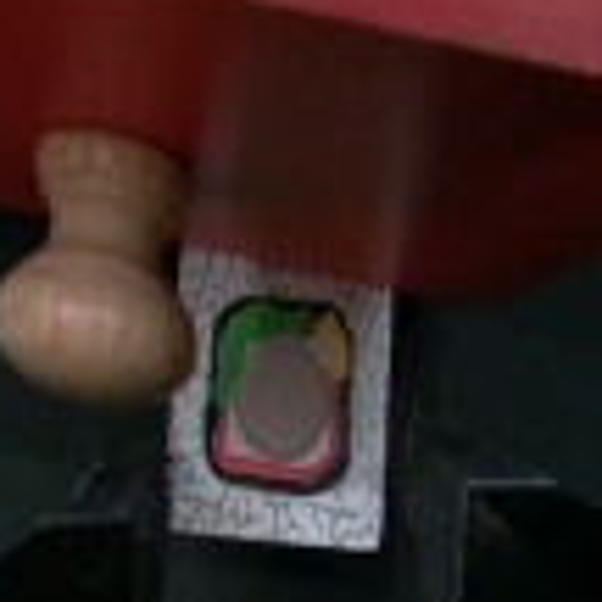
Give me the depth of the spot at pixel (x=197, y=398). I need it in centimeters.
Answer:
15cm
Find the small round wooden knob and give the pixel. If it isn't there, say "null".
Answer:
(x=80, y=314)
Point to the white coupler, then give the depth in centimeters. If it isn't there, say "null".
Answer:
null
